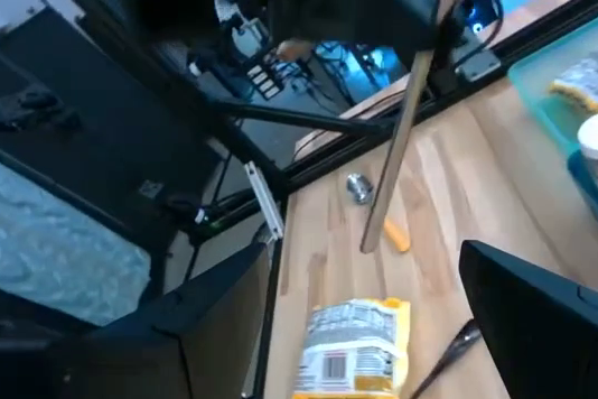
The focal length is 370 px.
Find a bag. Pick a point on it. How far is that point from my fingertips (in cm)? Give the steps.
Where the fingertips would meet: at (373, 261), depth ≈ 10.9 cm
Bag: at (351, 348), depth ≈ 37.8 cm
Ahead = object depth - fingertip depth = 37.8 - 10.9 = 26.9 cm
Right of the fingertips ≈ 0.3 cm
Down from the fingertips ≈ 13.5 cm
Straight-line distance = √(ahead² + right² + down²) = √(26.9² + 0.3² + 13.5²) = 30.1 cm
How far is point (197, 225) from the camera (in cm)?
81.6
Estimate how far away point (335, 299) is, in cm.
49.2
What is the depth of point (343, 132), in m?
0.644
